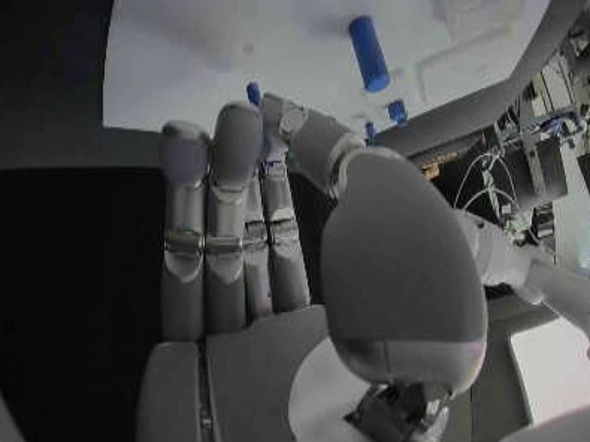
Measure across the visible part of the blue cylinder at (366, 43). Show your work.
Real size ≈ 4.3 cm
Endpoints: (359, 17), (379, 90)
Size in pixels = √((379 − 359)² + (90 − 17)²) = 76 px
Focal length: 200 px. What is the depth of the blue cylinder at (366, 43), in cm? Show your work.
Distance = focal length × real size ÷ size in pixels = 200 × 4.3 ÷ 76 = 11.3 cm
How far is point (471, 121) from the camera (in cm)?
43.3
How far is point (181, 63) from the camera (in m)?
0.110
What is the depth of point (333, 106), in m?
0.232
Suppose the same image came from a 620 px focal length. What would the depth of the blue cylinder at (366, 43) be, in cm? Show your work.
Distance = focal length × real size ÷ size in pixels = 620 × 4.3 ÷ 76 = 35.1 cm
